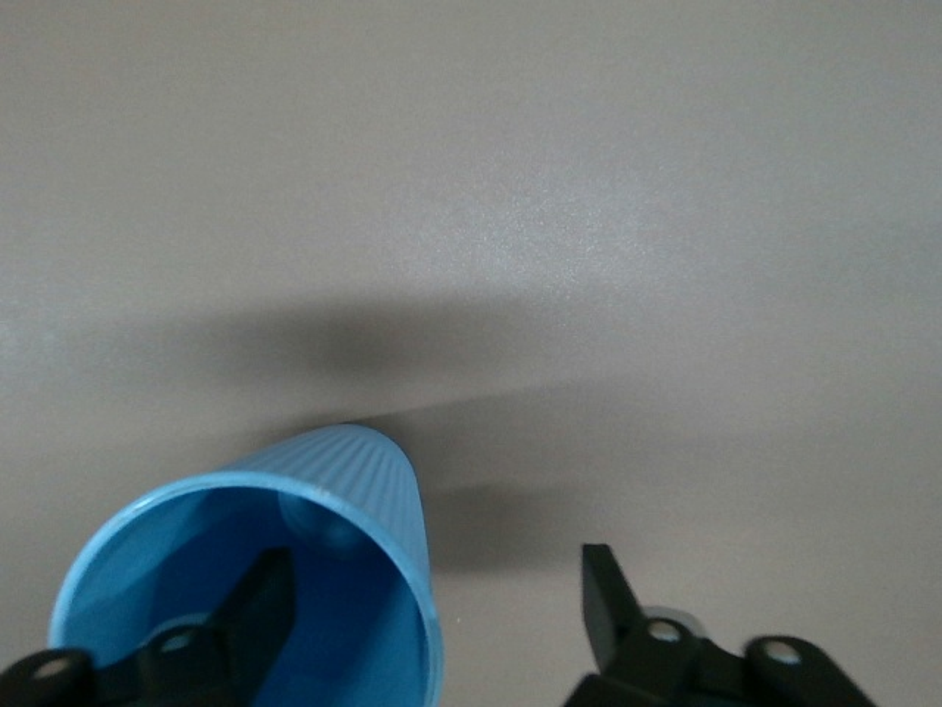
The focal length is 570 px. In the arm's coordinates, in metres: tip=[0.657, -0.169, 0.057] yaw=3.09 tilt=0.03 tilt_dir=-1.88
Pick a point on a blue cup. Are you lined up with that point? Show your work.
Blue cup: at (331, 494)
Spot straight below the gripper: (437, 563)
Error right in the image ≈ -0.020 m
Error up in the image ≈ 0.034 m
Image right, in the arm's axes = (cos(yaw), sin(yaw)) = (cos(3.09), sin(3.09)) = (-0.999, 0.052)
Image up, in the arm's axes = (-sin(yaw), cos(yaw)) = (-0.052, -0.999)
Move = error right × image right + error up × image up = -0.020 × (-0.999, 0.052) + 0.034 × (-0.052, -0.999) = (0.018, -0.035) m
Goal = tip + move = (0.657, -0.169) + (0.018, -0.035) = (0.675, -0.204) m
Distance to move = √(0.018² + (-0.035)²) = 0.039 m
Lined up (within 0.02 m)? 0.039 ≥ 0.02, so no
